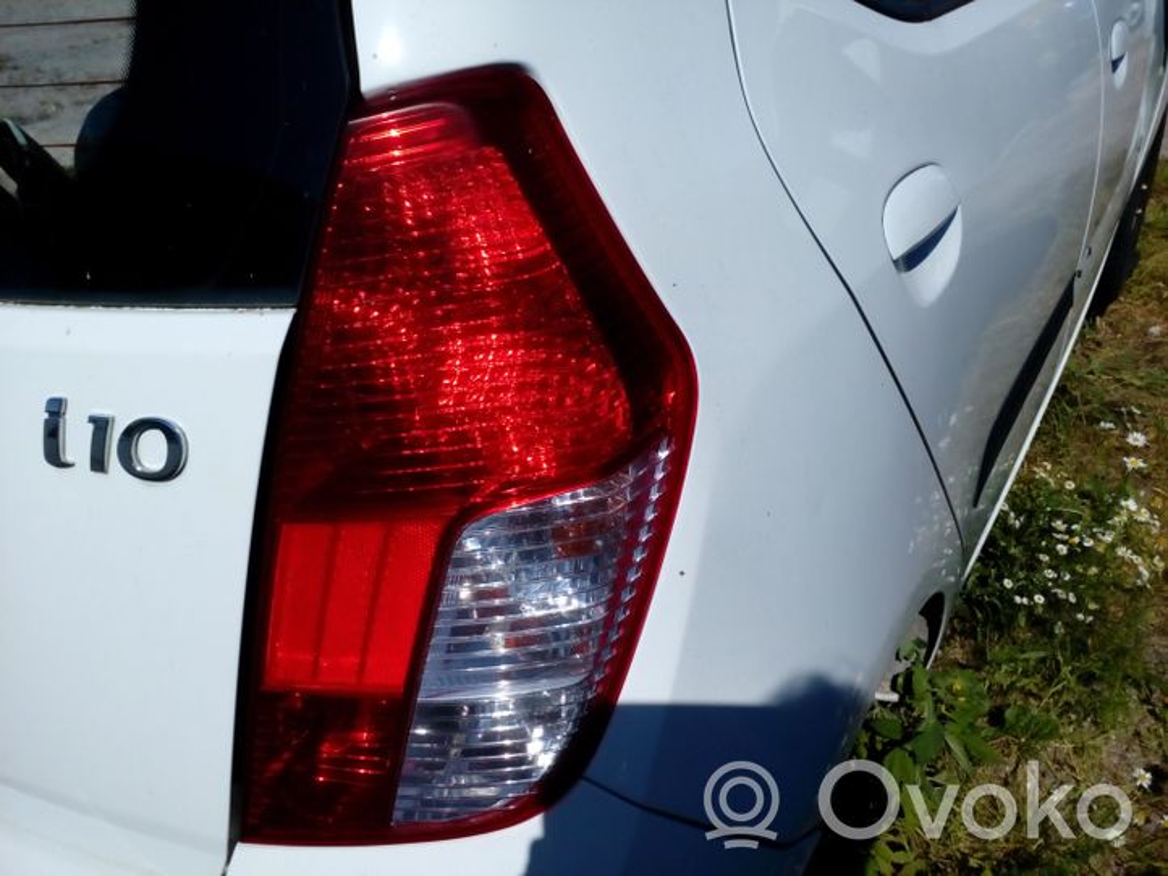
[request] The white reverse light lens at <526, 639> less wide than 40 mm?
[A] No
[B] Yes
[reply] [A]
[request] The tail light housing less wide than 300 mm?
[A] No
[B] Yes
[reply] [B]
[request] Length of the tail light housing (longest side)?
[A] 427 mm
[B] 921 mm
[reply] [A]
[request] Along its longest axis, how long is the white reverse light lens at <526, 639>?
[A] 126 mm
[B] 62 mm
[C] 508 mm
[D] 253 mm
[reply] [D]
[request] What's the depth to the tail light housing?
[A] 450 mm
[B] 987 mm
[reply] [B]
